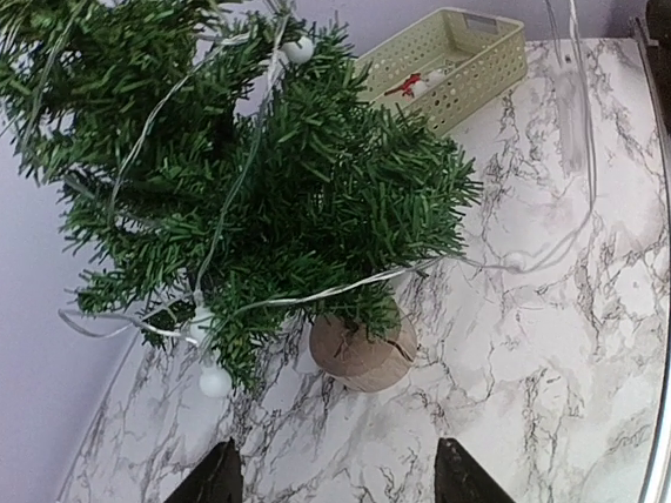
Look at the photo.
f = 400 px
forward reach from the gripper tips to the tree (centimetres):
14.7
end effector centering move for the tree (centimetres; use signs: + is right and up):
[0.8, 2.7]
